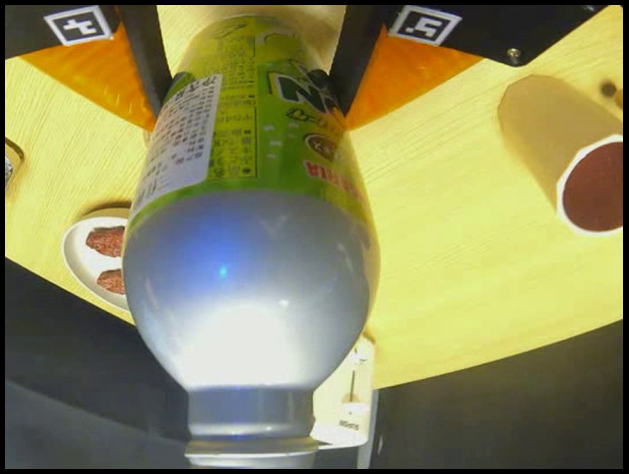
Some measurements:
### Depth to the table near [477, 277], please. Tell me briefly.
Maybe 42 centimeters.

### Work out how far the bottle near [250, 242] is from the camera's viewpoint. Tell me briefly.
Somewhere near 7 centimeters.

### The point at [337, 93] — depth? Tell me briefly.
Somewhere near 13 centimeters.

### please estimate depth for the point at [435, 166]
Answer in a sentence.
I'd say 29 centimeters.

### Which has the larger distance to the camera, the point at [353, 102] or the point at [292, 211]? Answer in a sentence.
That would be the point at [353, 102].

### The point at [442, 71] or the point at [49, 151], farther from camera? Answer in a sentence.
The point at [49, 151] is farther.

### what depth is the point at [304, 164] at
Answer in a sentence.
The depth is 8 centimeters.

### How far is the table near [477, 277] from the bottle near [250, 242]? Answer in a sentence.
My estimate is 41 centimeters.

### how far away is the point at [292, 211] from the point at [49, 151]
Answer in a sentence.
I'd say 32 centimeters.

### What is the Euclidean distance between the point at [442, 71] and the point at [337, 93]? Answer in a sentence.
It's about 4 centimeters.

